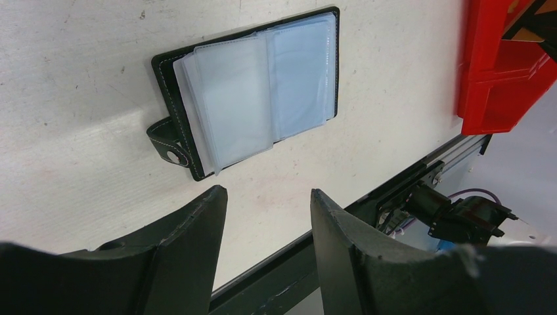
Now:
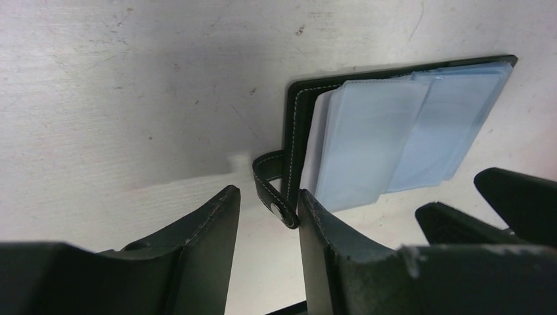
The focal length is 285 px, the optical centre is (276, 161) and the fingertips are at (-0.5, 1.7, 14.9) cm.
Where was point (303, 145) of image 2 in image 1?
[181, 106]
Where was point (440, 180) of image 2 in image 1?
[324, 119]
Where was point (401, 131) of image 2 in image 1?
[262, 81]
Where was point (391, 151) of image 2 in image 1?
[261, 98]
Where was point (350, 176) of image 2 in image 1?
[236, 127]
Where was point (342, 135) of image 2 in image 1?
[212, 93]
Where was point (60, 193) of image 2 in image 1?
out of view
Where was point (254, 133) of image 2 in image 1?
[138, 105]
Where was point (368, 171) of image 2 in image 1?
[251, 121]
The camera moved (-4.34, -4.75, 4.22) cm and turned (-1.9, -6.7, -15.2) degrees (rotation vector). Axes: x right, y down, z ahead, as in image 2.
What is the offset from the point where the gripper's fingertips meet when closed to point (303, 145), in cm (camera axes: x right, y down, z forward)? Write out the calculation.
Same point in image 1: (181, 106)
Lens distortion: small
With the camera's turn undone = (181, 106) rotated by (1.9, 6.7, 15.2) degrees = (234, 80)
Parallax in x = 234 - 303 = -69 px
Pixels from centre = 234 - 276 = -42 px
Depth = (focal length × move right - pixels from centre × move ahead) / parallax = (285 × (-4.34) - (-42) × 4.22) / (-69) = (-1236.9 - (-177.24)) / (-69) = -1059.66 / (-69) = 15.4 cm
Right of the camera = (x - centre x) × depth / focal length = (303 - 276) × 15.4 / 285 = 1.5 cm
Down from the camera = (y - centre y) × depth / focal length = (145 - 161) × 15.4 / 285 = -0.9 cm
From the fingertips = (right, down, depth) - fingertips = (1.5, -0.9, 15.4) - (-0.5, 1.7, 14.9) = (2.0, -2.6, 0.5) cm
Would closing now pinch that exact spot? no
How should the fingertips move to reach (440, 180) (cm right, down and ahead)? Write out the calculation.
Same point in image 1: (324, 119)
Lens distortion: small
With the camera's turn undone = (324, 119) rotated by (1.9, 6.7, 15.2) degrees = (370, 127)
Parallax in x = 370 - 440 = -70 px
Pixels from centre = 370 - 276 = 94 px
Depth = (focal length × move right - pixels from centre × move ahead) / parallax = (285 × (-4.34) - 94 × 4.22) / (-70) = (-1236.9 - 396.68) / (-70) = -1633.58 / (-70) = 23.3 cm
Right of the camera = (x - centre x) × depth / focal length = (440 - 276) × 23.3 / 285 = 13.4 cm
Down from the camera = (y - centre y) × depth / focal length = (180 - 161) × 23.3 / 285 = 1.6 cm
From the fingertips = (right, down, depth) - fingertips = (13.4, 1.6, 23.3) - (-0.5, 1.7, 14.9) = (13.9, -0.1, 8.4) cm
Would closing now pinch that exact spot? no
